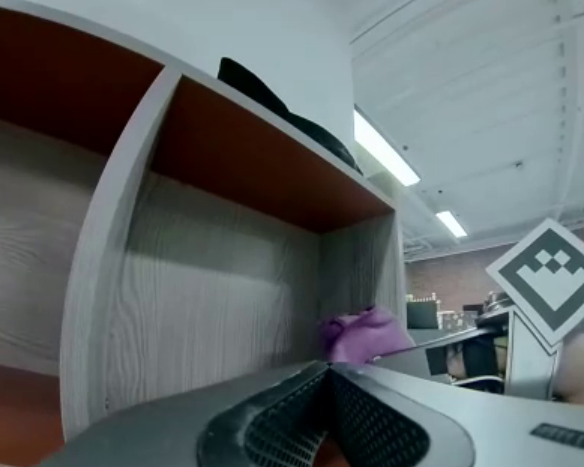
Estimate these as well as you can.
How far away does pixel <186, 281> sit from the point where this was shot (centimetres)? approx. 22.0 centimetres
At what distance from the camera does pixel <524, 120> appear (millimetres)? approx. 1421 millimetres
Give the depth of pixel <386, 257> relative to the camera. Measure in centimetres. approx. 24.7 centimetres
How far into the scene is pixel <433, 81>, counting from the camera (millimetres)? approx. 1447 millimetres
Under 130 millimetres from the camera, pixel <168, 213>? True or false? false
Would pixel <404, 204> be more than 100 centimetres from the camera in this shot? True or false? true
